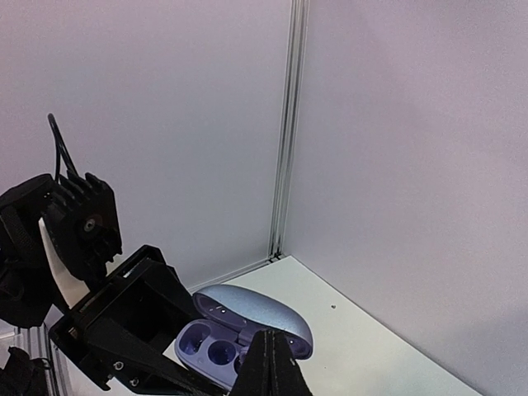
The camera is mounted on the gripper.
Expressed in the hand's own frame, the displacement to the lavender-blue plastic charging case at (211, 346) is 1 inch to the left, 1 inch down and 1 inch forward.
